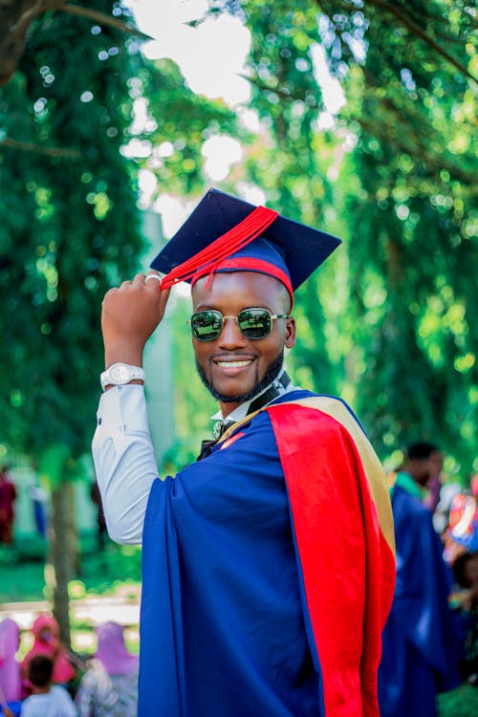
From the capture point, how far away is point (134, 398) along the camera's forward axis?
84.0 inches

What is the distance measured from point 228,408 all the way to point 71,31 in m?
3.99

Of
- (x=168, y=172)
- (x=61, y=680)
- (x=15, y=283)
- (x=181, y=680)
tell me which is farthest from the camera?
(x=168, y=172)

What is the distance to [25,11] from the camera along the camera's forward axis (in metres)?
3.26

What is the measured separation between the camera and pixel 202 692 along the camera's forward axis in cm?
202

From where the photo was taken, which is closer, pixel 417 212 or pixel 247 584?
pixel 247 584

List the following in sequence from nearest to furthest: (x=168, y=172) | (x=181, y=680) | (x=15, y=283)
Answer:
(x=181, y=680) → (x=15, y=283) → (x=168, y=172)

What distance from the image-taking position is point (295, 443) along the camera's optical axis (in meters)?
2.08

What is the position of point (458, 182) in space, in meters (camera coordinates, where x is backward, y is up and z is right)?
(-6.11, 1.22, 1.52)

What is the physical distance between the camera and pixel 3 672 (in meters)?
4.93

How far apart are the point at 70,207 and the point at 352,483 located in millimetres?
4463

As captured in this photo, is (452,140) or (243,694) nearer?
(243,694)

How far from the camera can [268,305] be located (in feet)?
7.72

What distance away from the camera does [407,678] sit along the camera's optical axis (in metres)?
5.81

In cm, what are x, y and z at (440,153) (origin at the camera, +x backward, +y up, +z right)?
(-596, 139, 136)

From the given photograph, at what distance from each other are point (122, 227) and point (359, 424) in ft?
13.5

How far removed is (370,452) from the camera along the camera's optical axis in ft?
7.37

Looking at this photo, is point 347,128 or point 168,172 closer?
point 347,128

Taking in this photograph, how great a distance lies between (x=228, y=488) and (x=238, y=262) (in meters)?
0.65

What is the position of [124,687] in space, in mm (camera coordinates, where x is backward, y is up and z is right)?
(-4977, -1863, -646)

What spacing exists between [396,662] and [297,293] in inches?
173

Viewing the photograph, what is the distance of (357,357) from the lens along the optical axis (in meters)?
8.13

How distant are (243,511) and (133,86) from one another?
19.7 ft
